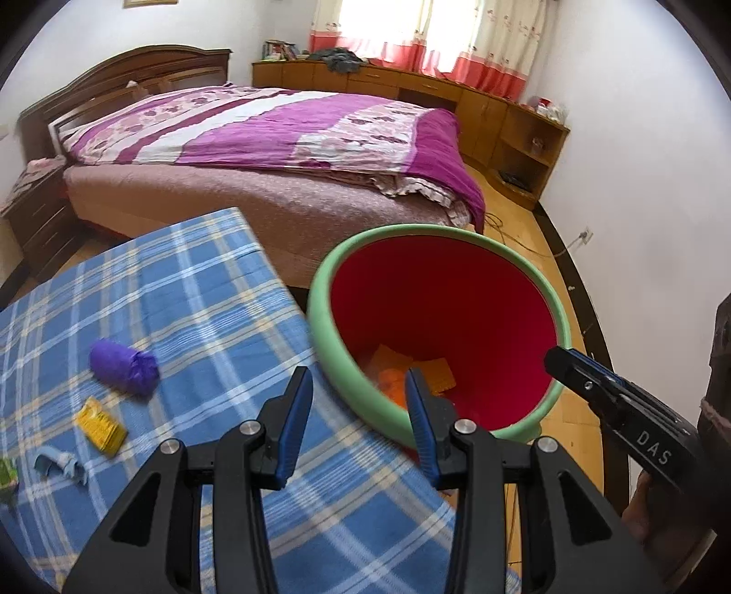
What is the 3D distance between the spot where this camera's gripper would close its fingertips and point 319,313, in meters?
0.080

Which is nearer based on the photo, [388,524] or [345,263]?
[388,524]

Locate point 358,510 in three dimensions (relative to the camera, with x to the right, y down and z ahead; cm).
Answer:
(-0.2, 12.8, 13.9)

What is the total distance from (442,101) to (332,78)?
3.727ft

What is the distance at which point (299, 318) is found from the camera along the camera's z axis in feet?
0.772

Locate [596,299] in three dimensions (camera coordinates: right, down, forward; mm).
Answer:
(1157, -11, 1027)

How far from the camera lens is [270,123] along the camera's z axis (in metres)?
0.879

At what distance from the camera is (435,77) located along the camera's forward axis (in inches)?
79.13

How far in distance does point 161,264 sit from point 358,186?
0.479 m

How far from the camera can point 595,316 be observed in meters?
1.008

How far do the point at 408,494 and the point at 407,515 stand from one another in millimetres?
15

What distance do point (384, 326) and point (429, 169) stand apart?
38.6 cm

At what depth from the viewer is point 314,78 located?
2.219 meters

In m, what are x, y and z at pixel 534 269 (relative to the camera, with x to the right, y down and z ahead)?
(0.189, -0.036, 0.265)

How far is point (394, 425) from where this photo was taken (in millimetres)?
161

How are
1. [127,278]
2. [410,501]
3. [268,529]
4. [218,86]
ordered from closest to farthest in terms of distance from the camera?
[268,529] < [410,501] < [127,278] < [218,86]

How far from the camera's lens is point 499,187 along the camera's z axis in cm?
204.7

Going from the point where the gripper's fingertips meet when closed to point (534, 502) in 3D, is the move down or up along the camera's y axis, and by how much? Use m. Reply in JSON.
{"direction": "down", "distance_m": 0.019}

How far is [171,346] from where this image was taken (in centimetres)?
19.3

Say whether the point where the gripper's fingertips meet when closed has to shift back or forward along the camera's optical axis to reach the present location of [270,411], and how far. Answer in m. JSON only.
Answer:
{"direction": "back", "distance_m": 0.045}

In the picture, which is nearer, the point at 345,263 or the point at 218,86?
the point at 345,263

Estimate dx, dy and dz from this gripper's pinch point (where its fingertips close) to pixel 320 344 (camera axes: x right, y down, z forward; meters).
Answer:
(-0.028, -0.006, 0.057)

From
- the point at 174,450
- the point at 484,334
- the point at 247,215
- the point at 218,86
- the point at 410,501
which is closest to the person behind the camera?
the point at 174,450

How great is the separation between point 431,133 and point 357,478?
1067 mm

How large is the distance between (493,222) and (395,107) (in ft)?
3.122

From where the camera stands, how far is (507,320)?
12.13 inches

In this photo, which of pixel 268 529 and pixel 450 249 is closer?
pixel 268 529
